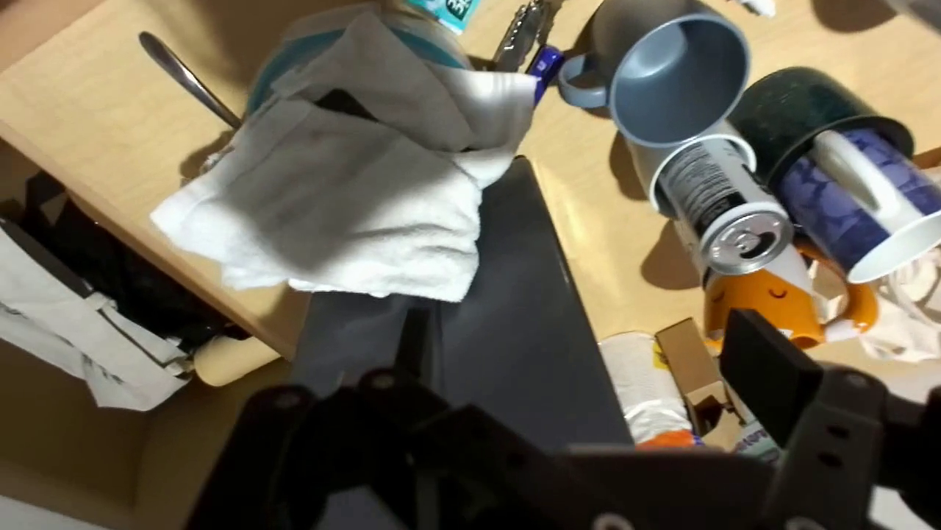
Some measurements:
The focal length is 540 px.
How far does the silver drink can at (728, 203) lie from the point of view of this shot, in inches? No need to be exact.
14 in.
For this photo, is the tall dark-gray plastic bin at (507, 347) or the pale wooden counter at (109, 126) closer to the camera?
The tall dark-gray plastic bin is closest.
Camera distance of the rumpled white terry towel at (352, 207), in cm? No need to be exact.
35 cm from the camera.
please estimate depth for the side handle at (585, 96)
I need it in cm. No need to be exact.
Its depth is about 36 cm.
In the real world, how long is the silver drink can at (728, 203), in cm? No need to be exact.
About 10 cm.
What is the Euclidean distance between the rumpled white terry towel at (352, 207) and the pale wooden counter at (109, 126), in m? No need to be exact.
They're about 0.24 m apart.
